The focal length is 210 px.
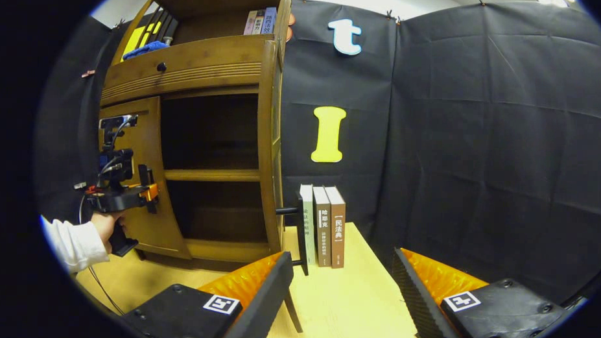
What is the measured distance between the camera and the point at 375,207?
3.868 ft

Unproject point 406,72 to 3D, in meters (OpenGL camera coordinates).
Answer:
(0.553, 0.598, -0.902)

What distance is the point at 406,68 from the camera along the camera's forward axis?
0.90 meters

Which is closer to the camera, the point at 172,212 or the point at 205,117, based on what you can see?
the point at 172,212

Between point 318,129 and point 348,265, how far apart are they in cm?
72.5

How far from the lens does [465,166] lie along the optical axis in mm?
637

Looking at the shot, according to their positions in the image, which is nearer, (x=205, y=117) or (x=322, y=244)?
(x=322, y=244)

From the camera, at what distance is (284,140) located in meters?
1.02

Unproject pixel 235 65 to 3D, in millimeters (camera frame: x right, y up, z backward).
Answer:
(-160, 262, -406)

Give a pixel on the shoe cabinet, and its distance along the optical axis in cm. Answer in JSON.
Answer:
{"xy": [209, 148], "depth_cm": 80.9}

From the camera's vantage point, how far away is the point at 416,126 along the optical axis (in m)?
0.88

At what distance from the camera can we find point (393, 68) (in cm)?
99.0

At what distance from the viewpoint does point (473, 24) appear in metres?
0.45

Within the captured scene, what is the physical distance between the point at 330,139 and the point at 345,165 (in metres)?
0.18

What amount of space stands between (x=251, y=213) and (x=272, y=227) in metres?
0.70

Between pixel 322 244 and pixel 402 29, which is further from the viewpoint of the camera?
pixel 402 29

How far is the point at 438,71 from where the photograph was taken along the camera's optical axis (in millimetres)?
714

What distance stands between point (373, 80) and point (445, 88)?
414 millimetres

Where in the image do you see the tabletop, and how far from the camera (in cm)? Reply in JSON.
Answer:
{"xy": [338, 311], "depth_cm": 41.9}
